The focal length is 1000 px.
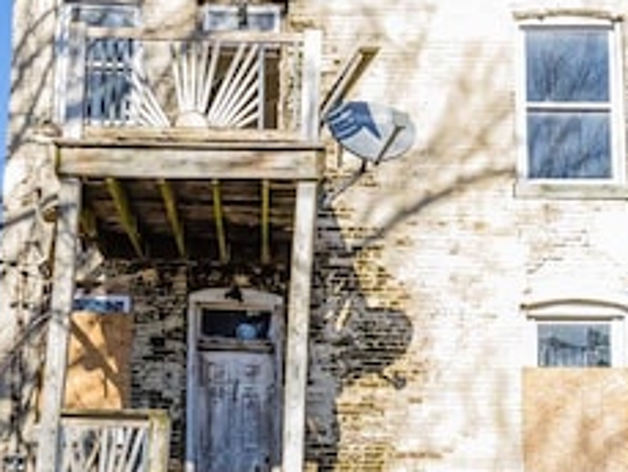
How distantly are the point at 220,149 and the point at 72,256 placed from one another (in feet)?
5.10

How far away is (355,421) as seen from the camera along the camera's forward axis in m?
10.4

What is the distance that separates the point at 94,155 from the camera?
8.57 m

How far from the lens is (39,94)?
11.2 m

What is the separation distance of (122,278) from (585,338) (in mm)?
5054

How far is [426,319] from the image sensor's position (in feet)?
35.2

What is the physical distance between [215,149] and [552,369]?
15.0 feet

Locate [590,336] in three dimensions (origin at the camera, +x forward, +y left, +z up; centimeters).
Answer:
(1090, -304, -110)

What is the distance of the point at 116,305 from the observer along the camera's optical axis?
34.5ft

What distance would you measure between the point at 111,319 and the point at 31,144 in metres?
2.21

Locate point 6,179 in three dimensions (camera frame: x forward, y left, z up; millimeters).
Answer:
(11058, 3352, 597)

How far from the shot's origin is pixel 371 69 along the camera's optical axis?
37.5ft

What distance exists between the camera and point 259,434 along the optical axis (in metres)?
10.4

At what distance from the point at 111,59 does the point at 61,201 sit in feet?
6.71

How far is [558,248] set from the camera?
11013 mm

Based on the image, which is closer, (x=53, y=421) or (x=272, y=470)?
(x=53, y=421)

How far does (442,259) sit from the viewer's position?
10920mm

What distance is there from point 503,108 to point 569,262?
6.16 feet

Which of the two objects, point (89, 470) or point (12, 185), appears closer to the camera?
point (89, 470)

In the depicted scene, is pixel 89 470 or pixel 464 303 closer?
pixel 89 470

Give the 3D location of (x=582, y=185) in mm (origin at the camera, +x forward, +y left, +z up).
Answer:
(11183, -2977, 547)
